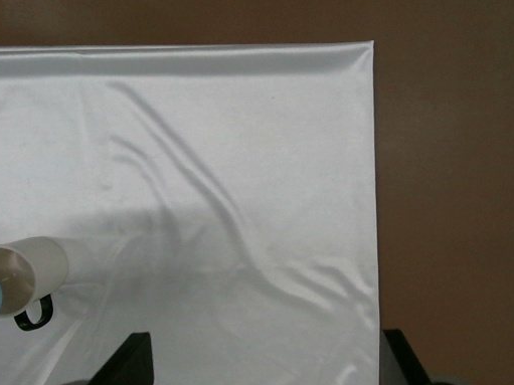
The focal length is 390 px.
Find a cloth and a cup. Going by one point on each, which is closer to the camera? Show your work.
Cloth: at (198, 178), depth ≈ 57.4 cm
Cup: at (28, 267), depth ≈ 48.6 cm
Comparison: 48.6 < 57.4
Answer: cup
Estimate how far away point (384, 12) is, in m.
0.569
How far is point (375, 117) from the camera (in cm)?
57.9
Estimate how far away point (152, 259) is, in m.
0.580
